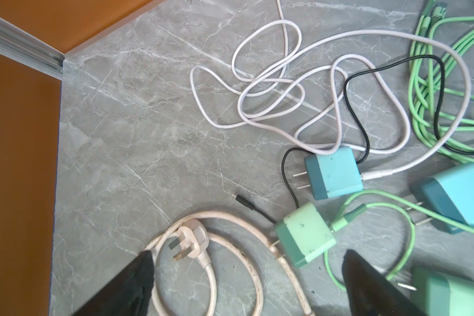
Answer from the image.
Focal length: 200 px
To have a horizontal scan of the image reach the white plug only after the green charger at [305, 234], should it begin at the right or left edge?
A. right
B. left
A.
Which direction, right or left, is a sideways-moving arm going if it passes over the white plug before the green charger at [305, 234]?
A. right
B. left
A.
